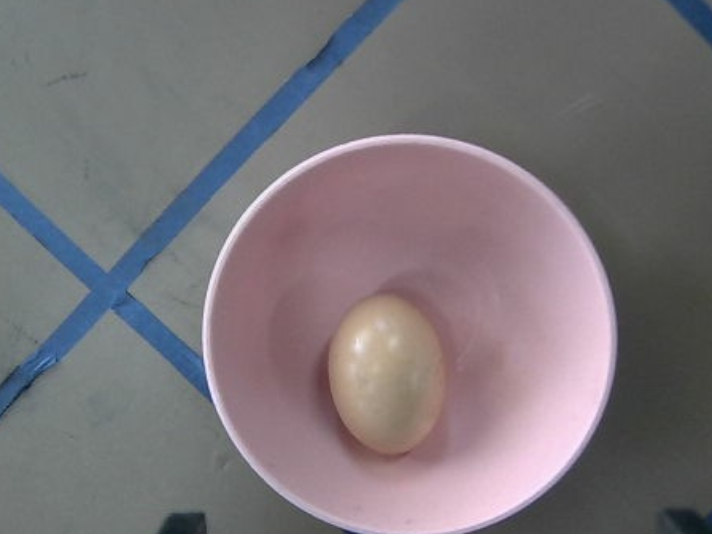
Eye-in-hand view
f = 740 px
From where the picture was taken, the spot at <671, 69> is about 27.5 centimeters away.
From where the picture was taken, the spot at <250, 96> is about 28.9 centimeters away.
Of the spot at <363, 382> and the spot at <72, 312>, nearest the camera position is the spot at <363, 382>.
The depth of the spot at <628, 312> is 28.7 centimeters.
